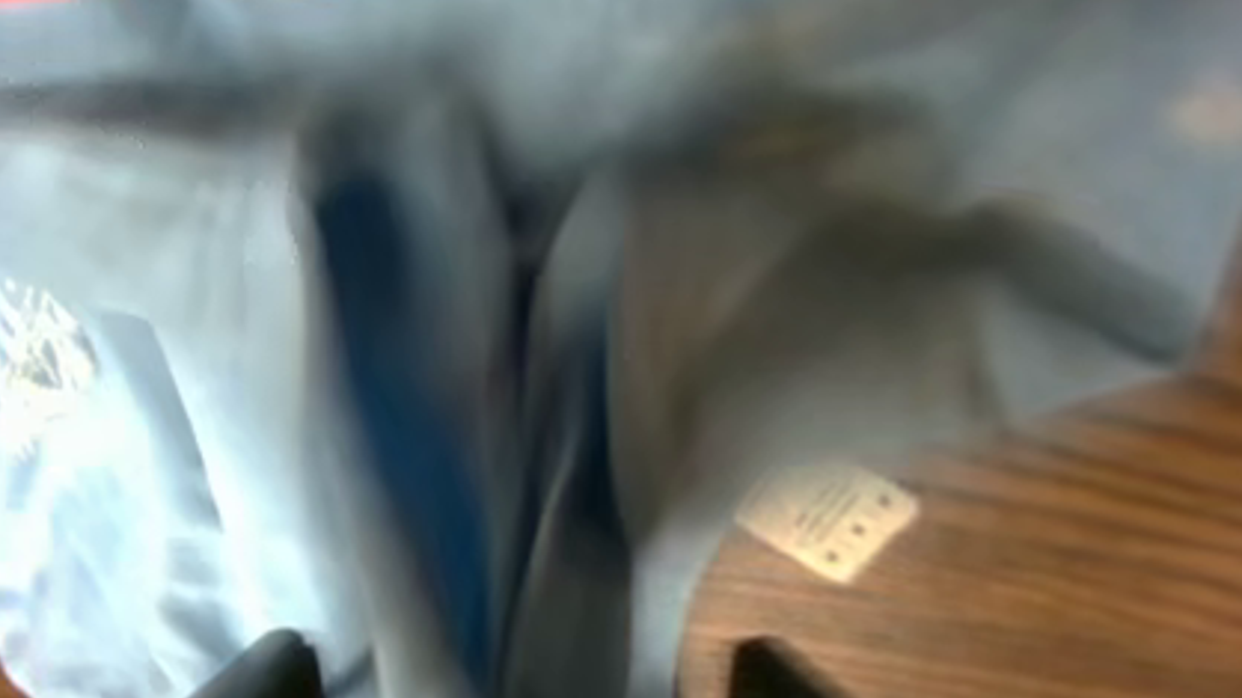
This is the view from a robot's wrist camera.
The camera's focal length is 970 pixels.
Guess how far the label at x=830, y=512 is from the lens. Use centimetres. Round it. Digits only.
18

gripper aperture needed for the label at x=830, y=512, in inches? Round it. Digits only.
1

